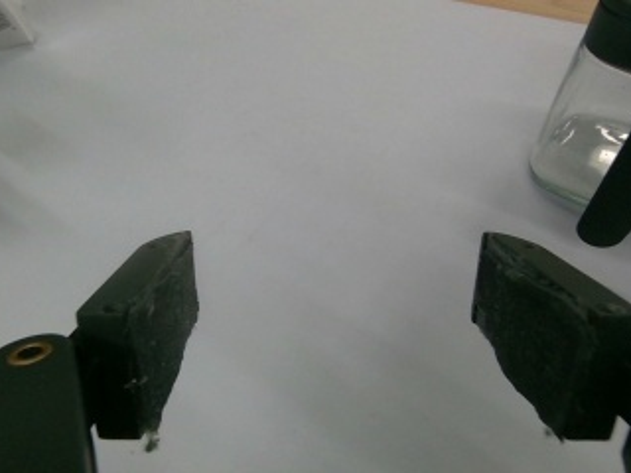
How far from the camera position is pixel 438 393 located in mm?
152

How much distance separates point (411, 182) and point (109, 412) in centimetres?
17.4

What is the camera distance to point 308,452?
14.3 cm

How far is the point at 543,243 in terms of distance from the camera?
0.186 metres

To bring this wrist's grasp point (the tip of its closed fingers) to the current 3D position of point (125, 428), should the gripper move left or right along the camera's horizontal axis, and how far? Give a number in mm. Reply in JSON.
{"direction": "left", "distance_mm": 36}

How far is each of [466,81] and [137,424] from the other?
25.7cm

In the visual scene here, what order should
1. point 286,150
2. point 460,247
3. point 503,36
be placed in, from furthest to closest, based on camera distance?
point 503,36 > point 286,150 > point 460,247

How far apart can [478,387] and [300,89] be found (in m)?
0.196

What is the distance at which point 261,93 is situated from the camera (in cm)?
26.7

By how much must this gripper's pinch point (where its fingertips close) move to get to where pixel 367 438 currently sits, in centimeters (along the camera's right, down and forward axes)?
(1.3, 6.2, 3.2)

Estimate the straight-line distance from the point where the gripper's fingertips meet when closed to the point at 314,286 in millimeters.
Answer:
71

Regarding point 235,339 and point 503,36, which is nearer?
point 235,339

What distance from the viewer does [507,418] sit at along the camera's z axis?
0.146m

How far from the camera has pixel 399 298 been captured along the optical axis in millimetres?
176

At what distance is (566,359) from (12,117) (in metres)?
0.326

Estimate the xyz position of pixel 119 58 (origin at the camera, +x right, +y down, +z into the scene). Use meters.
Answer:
(-0.144, -0.131, 0.307)

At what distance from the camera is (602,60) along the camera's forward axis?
0.159 metres

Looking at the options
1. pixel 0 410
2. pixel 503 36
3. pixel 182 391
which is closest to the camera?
pixel 0 410

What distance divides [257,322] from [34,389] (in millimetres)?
118

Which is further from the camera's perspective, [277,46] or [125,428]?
[277,46]

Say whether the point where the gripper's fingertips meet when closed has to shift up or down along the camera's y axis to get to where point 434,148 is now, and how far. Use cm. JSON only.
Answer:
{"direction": "up", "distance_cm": 5.2}

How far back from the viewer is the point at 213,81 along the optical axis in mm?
279

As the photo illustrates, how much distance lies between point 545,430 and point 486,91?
18.6 centimetres

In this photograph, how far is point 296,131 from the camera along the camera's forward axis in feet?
0.794

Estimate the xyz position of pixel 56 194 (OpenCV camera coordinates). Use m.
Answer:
(-0.140, -0.023, 0.226)

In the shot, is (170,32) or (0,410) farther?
(170,32)

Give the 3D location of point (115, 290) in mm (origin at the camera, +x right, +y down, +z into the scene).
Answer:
(-34, 9, 72)
